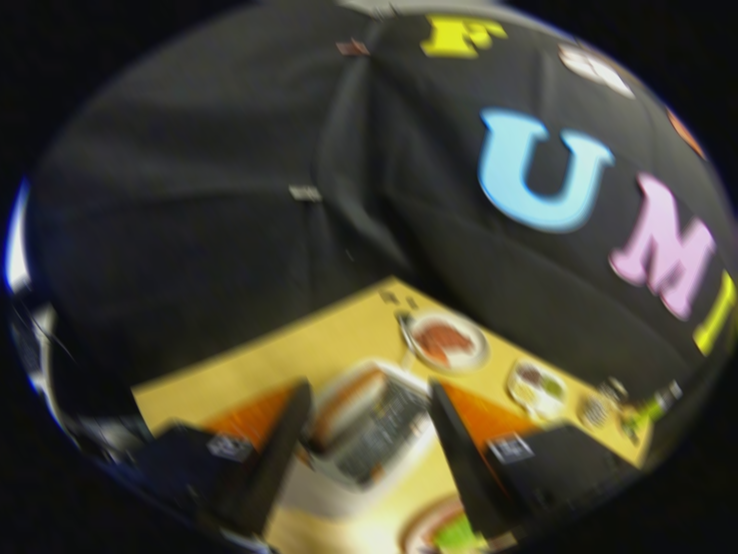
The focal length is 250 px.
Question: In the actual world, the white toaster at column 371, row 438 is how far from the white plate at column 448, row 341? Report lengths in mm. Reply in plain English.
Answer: Straight-line distance, the white toaster at column 371, row 438 to the white plate at column 448, row 341: 369 mm.

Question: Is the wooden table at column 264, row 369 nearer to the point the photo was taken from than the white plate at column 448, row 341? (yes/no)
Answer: Yes

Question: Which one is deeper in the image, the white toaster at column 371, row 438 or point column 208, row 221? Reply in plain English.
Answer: Of point column 208, row 221 and the white toaster at column 371, row 438, the one sitting further away is point column 208, row 221.

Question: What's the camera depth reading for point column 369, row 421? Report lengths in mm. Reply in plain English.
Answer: The range from the camera to point column 369, row 421 is 196 mm.

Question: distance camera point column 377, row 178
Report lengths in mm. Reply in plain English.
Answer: In this image, the depth of point column 377, row 178 is roughly 748 mm.

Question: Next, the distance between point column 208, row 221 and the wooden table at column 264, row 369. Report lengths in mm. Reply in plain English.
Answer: The estimated distance from the wooden table at column 264, row 369 to point column 208, row 221 is 510 mm.

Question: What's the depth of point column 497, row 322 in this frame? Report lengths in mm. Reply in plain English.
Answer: Looking through the camera, point column 497, row 322 is about 619 mm away.

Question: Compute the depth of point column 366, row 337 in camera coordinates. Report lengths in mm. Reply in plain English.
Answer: Point column 366, row 337 appears at a camera distance of 512 mm.

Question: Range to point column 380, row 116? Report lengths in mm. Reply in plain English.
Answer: Measured from the camera, point column 380, row 116 is 660 mm away.

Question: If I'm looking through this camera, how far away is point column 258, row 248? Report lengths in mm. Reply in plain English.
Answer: The range from the camera to point column 258, row 248 is 766 mm.

